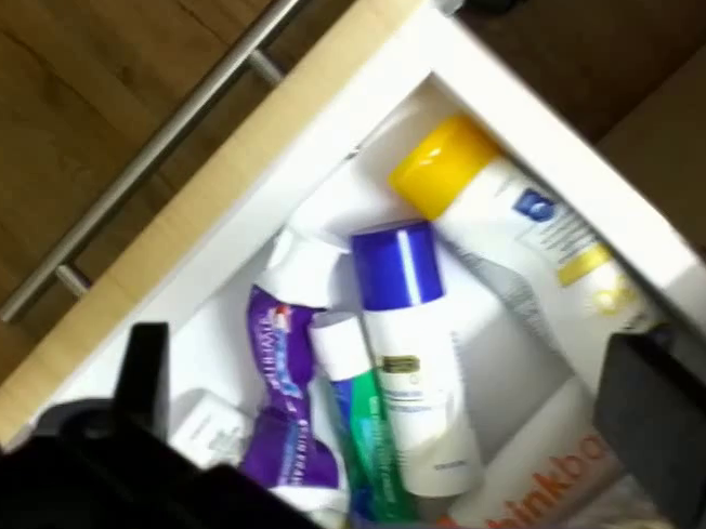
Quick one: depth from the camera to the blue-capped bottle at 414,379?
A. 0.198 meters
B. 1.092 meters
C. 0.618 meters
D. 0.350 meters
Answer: D
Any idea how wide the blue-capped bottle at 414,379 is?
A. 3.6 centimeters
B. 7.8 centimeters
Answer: A
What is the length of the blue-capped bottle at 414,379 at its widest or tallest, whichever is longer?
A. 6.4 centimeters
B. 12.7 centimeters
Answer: B
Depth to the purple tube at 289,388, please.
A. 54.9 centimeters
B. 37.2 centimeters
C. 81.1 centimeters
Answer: B
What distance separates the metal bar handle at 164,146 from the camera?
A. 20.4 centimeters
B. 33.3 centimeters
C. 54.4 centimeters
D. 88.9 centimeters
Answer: B
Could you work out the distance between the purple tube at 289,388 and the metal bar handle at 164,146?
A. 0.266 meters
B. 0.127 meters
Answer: B
